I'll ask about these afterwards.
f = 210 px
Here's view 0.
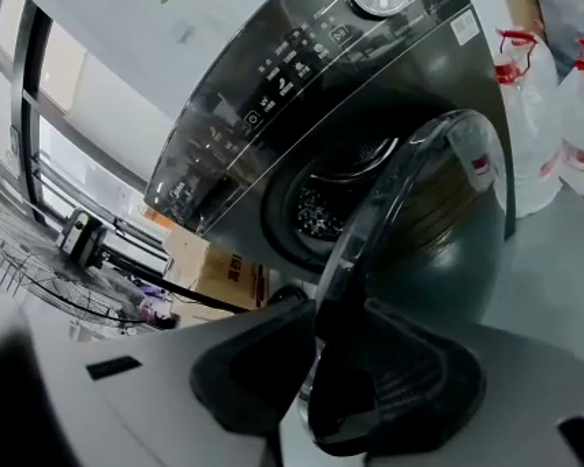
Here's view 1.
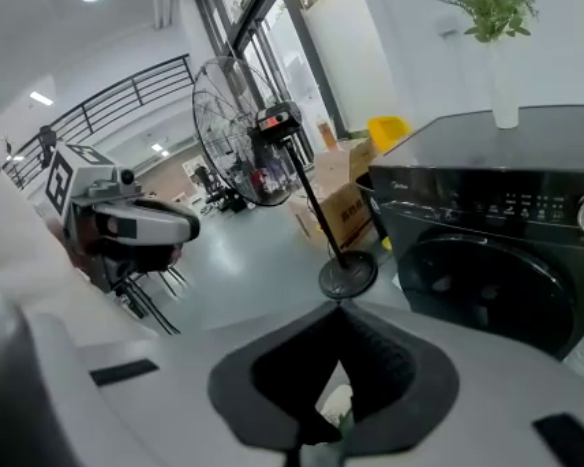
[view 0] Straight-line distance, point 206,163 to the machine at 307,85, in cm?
17.8 centimetres
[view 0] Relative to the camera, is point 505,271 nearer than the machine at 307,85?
No
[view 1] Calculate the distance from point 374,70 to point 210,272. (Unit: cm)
264.7 centimetres
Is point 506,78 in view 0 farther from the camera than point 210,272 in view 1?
No
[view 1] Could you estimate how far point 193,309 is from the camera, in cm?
204.5 centimetres
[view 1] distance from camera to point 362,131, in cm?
172.0 centimetres
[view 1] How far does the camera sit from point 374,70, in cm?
119.2 centimetres
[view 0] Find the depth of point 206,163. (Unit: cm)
28.8 centimetres
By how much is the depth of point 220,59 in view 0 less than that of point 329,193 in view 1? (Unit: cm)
128.1 centimetres
